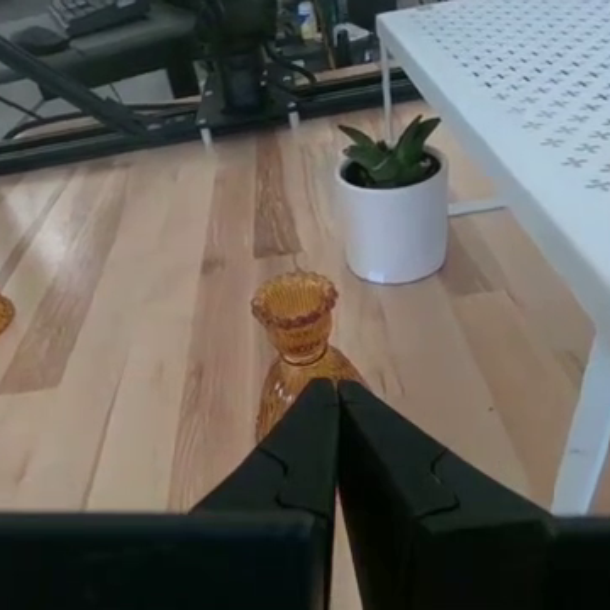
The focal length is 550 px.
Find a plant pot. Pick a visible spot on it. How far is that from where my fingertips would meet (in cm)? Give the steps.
Where the fingertips would meet: at (336, 402), depth ≈ 10.9 cm
Plant pot: at (393, 217), depth ≈ 35.1 cm
Forward = object depth - fingertip depth = 35.1 - 10.9 = 24.2 cm
Right of the fingertips ≈ 6.0 cm
Down from the fingertips ≈ -7.6 cm
Distance = sqrt(forward^2 + right^2 + down^2) = sqrt(24.2^2 + 6.0^2 + (-7.6)^2) = 26.1 cm
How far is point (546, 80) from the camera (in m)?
0.226
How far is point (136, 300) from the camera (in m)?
0.420
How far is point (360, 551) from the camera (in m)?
0.083
